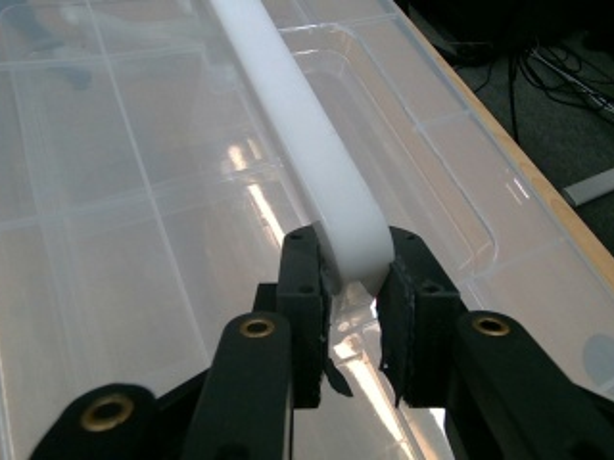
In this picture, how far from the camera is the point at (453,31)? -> about 1.55m
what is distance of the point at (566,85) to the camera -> about 1.60m
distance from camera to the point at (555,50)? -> about 1.69m
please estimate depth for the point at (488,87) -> about 1.51m
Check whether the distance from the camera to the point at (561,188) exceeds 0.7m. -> yes
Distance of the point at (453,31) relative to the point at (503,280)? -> about 1.50m
